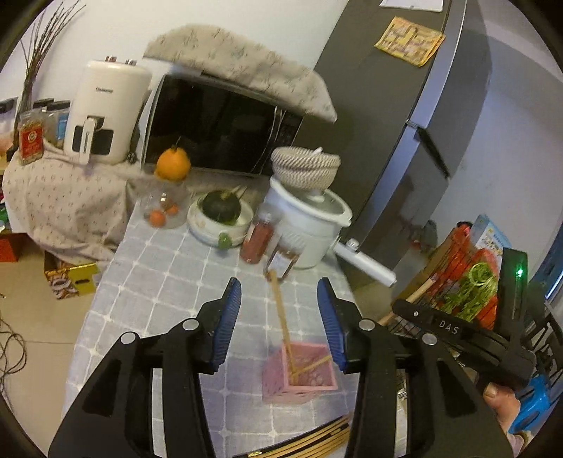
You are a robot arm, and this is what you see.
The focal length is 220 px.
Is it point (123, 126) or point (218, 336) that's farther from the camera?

Point (123, 126) is farther.

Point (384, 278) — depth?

The depth is 20.6 inches.

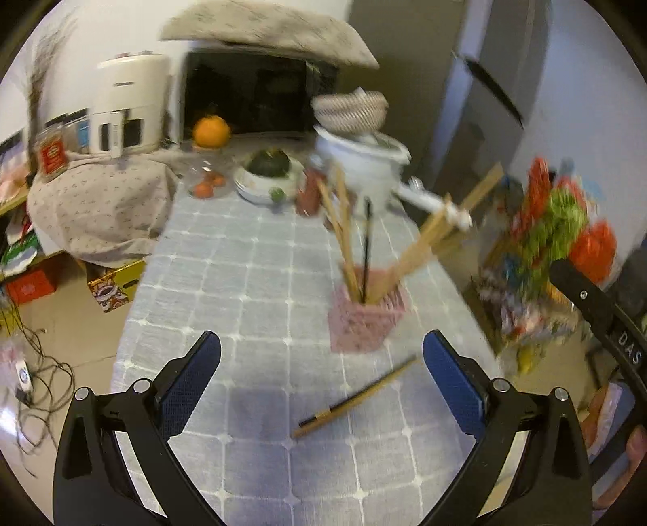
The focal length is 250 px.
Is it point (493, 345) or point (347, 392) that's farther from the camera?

Point (493, 345) is farther.

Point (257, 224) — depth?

The depth is 19.8 inches.

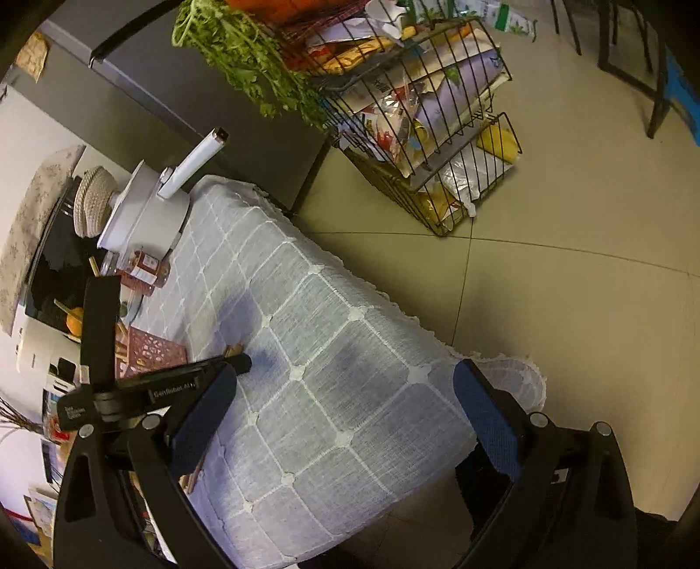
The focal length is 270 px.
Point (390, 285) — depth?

The depth is 22.9 inches.

